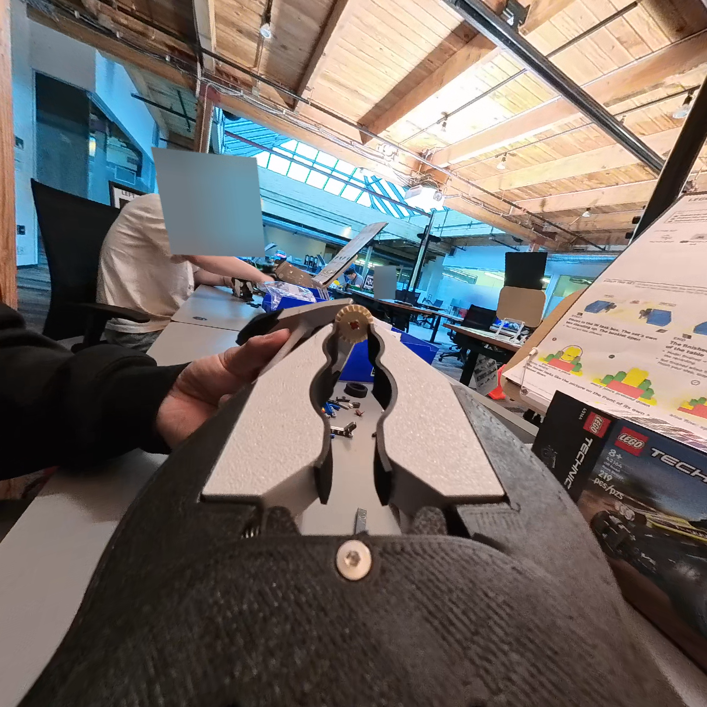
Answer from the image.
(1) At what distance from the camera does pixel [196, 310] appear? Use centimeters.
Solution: 90.0cm.
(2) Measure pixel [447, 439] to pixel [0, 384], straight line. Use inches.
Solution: 13.7in.
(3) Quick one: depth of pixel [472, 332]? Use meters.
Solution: 2.195m.
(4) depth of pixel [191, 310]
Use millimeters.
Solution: 884mm.
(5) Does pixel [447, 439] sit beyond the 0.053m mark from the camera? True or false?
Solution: True.
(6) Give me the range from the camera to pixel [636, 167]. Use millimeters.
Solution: 4240mm.
